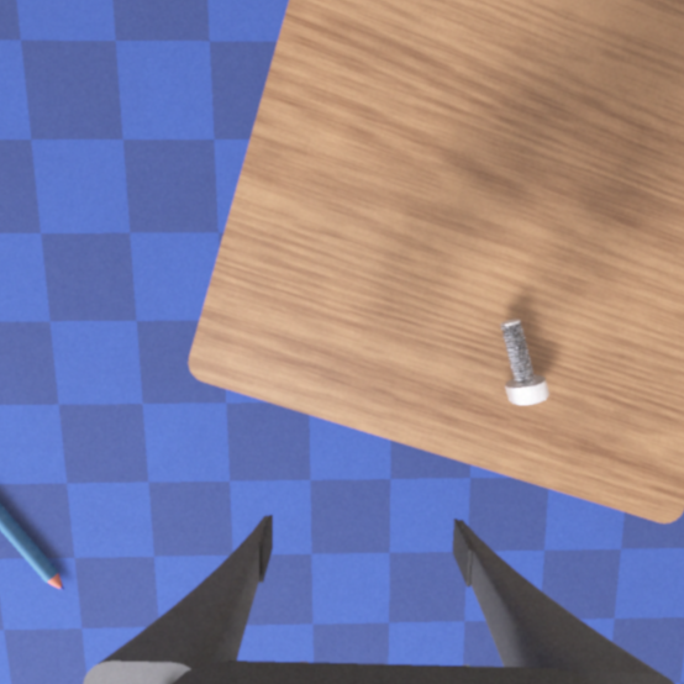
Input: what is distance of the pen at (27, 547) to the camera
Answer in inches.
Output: roughly 9.8 inches
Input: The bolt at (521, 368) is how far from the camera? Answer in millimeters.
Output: roughly 227 millimeters
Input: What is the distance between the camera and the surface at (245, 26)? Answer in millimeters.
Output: roughly 216 millimeters
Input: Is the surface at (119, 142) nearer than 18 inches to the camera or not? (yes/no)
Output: yes
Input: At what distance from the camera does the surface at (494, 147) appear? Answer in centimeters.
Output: roughly 22.6 centimeters
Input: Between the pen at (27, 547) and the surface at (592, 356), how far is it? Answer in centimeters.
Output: roughly 38.3 centimeters
